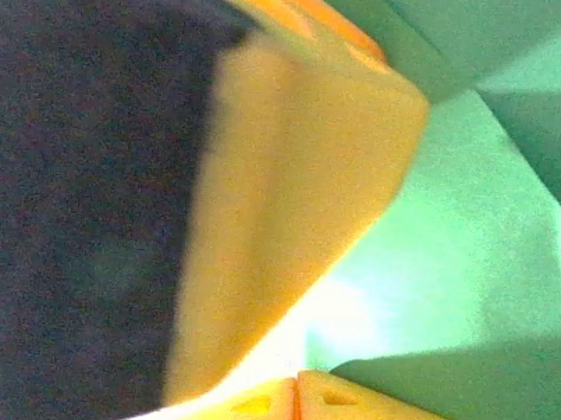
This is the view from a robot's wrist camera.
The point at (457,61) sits 7.1 centimeters from the camera.
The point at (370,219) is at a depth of 6.6 centimeters.
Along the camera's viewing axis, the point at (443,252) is 7.3 centimeters out.
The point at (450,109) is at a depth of 7.2 centimeters.
